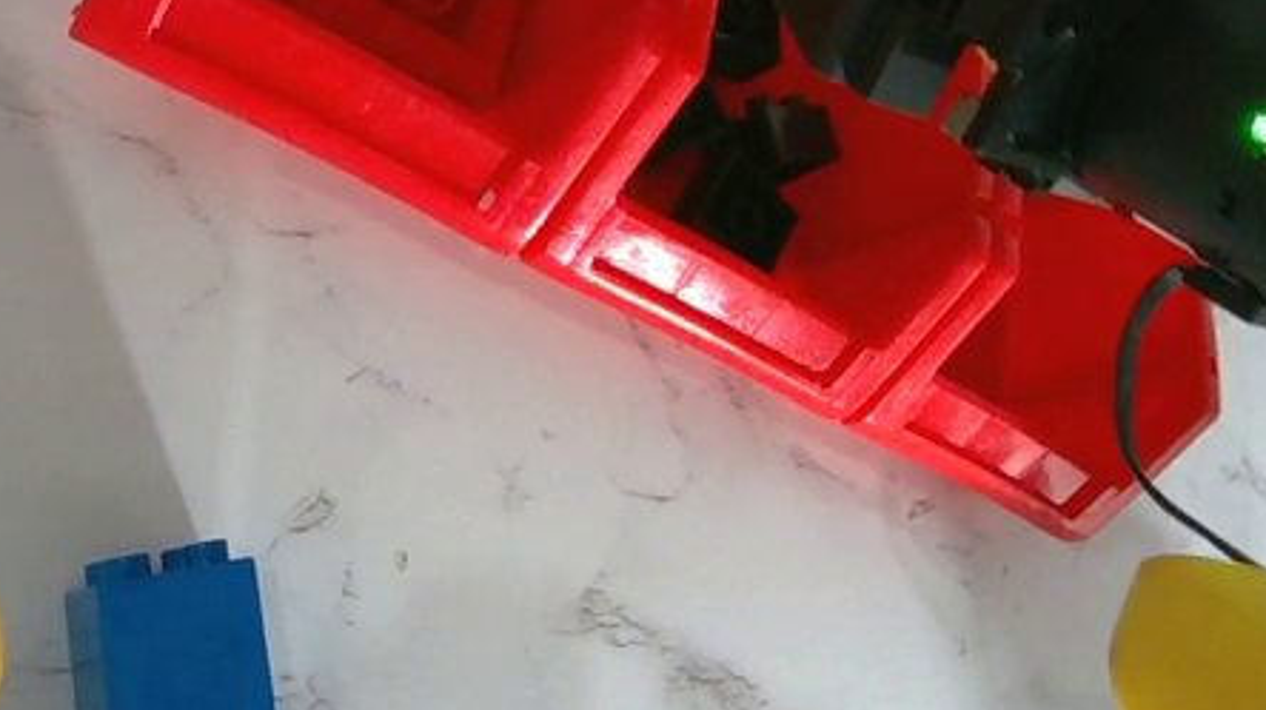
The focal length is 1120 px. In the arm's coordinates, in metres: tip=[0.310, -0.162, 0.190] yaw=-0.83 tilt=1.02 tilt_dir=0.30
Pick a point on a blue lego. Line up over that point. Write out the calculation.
Blue lego: at (169, 648)
Where the gripper would land: (109, 639)
Offset right in the picture ≈ 0.011 m
Offset up in the picture ≈ -0.002 m
Picture right, in the arm's axes = (cos(yaw), sin(yaw)) = (cos(-0.83), sin(-0.83)) = (0.675, -0.738)
Picture up, in the arm's axes = (-sin(yaw), cos(yaw)) = (0.738, 0.675)
Move = offset right · picture right + offset up · picture up = 0.011 · (0.675, -0.738) + (-0.002) · (0.738, 0.675) = (0.006, -0.009) m
Goal = tip + move = (0.310, -0.162) + (0.006, -0.009) = (0.316, -0.171) m
Distance to move = √(0.006² + (-0.009)²) = 0.011 m
Lined up before the move (within 0.02 m)? 0.011 < 0.02, so yes
